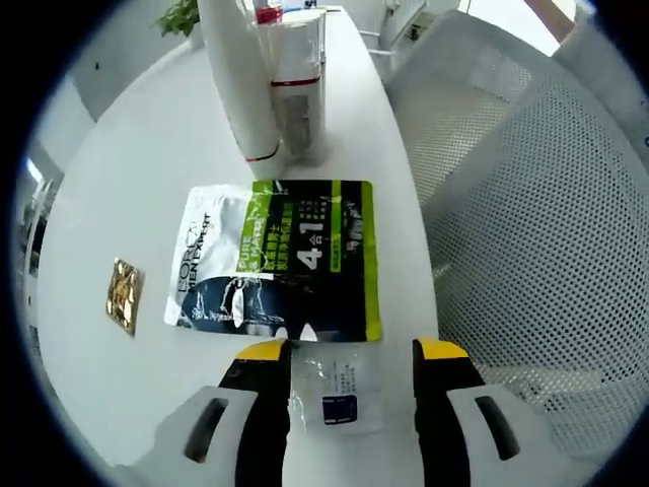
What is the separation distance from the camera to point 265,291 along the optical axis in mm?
129

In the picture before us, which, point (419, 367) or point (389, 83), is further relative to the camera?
point (389, 83)

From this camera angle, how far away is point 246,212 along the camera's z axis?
0.147 m

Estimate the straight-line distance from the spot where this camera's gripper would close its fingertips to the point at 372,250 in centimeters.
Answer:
5.9

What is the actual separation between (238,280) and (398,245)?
0.369 feet

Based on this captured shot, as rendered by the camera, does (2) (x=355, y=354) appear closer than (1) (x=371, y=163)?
Yes

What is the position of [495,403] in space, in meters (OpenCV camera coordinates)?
(0.051, 0.052, 0.044)

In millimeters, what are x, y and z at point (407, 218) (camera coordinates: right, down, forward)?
(47, -23, 157)

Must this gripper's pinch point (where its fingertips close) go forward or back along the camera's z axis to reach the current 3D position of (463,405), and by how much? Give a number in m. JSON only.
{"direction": "back", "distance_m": 0.076}

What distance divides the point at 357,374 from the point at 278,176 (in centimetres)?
15.5

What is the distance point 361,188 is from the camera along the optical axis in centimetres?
16.1

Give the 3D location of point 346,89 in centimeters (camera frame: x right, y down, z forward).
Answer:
(0.2, -19.9, 21.4)

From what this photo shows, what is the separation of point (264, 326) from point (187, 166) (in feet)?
0.583

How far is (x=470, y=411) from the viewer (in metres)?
0.045

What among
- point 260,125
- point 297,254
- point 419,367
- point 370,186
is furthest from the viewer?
point 370,186

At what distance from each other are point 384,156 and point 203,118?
23.3 cm

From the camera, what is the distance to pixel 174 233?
0.460ft

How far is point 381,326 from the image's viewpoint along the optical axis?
5.11 inches

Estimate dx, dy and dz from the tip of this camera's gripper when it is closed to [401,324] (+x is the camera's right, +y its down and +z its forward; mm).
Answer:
(40, -2, 6)

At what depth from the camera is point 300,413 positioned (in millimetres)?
107

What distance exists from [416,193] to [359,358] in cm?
13.2

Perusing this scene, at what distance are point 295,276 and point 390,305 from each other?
0.211ft

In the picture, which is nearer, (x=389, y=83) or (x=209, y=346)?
(x=209, y=346)

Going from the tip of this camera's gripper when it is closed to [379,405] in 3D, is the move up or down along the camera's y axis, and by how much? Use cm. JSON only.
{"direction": "down", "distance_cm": 5.1}

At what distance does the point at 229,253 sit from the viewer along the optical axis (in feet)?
0.445

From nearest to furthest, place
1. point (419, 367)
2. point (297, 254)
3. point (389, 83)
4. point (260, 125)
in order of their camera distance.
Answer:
point (419, 367) → point (260, 125) → point (297, 254) → point (389, 83)

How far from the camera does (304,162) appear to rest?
0.163 m
